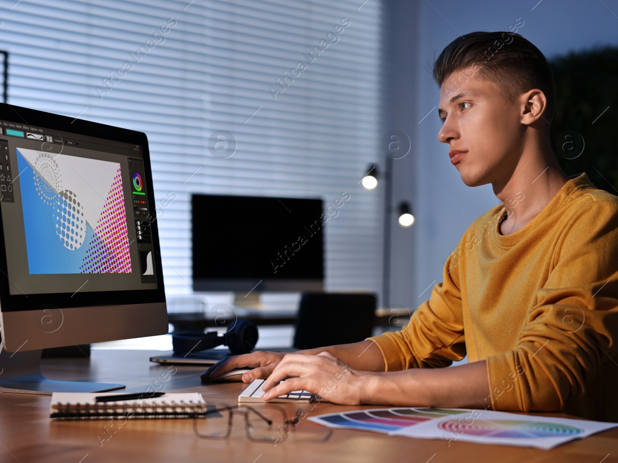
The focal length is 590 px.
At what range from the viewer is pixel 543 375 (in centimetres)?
90

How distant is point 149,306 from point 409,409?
0.67 m

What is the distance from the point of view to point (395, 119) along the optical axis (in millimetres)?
4957

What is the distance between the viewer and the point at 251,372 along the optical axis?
1.19 m

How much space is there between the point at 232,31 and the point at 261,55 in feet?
0.87

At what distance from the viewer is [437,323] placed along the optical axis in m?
1.49

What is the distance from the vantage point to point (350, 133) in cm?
479

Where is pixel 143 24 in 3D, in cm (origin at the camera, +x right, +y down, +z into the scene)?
(-108, -135, 387)

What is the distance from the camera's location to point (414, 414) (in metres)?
0.86

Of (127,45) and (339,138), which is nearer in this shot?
(127,45)

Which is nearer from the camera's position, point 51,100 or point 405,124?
point 51,100

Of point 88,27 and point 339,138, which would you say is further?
point 339,138

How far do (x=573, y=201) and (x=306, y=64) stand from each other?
362 centimetres

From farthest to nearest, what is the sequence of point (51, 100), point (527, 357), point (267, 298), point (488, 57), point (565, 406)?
point (267, 298), point (51, 100), point (488, 57), point (565, 406), point (527, 357)

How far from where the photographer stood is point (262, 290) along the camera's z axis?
10.7ft

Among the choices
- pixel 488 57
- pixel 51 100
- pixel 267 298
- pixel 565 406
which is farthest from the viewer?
pixel 267 298

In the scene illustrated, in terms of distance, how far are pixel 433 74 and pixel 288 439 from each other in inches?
44.0

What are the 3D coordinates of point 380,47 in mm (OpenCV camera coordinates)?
(591, -1526, 4910)

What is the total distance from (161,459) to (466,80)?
1.05 m

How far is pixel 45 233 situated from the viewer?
1109mm

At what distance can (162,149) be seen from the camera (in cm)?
392

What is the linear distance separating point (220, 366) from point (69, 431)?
0.46 meters

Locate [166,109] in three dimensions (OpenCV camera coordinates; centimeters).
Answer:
(-95, -81, 395)
